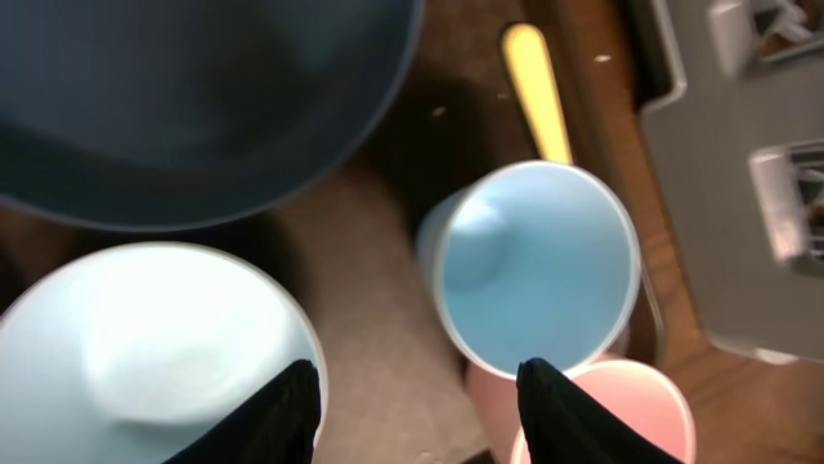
To line up with the yellow spoon @ (524, 44), the gripper must shift right.
The axial distance from the jaws to the yellow spoon @ (524, 44) is 16.7 centimetres.
The left/right displacement of the white bowl @ (156, 330) relative to the tool tip is 11.5 centimetres left.
To bring the tool in line with the pink cup @ (634, 391), nudge it right.
Aiming the end effector at the yellow spoon @ (524, 44) requires, in the camera image, a move up.
